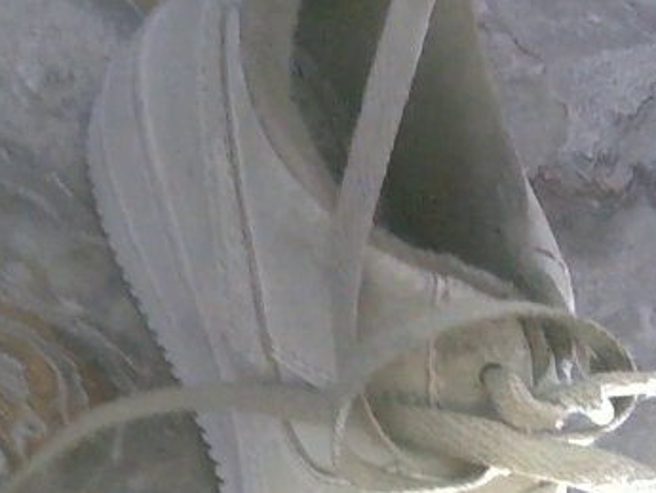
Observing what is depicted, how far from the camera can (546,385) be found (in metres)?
0.13

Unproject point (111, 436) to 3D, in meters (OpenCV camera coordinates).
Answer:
(-0.055, 0.049, 0.189)

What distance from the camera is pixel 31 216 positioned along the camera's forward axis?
0.20m

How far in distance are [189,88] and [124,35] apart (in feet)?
0.28

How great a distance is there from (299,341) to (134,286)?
0.257ft

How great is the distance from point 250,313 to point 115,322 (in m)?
0.07

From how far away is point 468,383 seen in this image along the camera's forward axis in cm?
12.6

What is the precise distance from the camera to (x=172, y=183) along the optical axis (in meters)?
0.17

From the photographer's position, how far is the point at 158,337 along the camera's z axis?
0.20 metres

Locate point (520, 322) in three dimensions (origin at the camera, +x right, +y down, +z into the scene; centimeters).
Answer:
(3.4, 1.3, 12.9)

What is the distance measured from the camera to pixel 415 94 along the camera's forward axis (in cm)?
18.1

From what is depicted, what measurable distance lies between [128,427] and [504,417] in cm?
10.8

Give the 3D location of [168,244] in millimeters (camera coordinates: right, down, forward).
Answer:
(-37, 0, 178)

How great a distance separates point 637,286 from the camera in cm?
33.7

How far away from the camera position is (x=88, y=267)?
0.20m

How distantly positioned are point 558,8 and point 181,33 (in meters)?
0.26

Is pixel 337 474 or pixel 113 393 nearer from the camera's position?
pixel 337 474

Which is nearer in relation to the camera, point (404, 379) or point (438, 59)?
point (404, 379)

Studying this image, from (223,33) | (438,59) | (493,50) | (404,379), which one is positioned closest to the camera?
(404,379)

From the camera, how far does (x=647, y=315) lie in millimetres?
334

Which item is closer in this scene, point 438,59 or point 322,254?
point 322,254

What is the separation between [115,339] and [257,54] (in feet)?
0.30

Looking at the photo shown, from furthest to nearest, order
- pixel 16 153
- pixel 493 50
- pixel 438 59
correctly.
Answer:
pixel 493 50 → pixel 16 153 → pixel 438 59
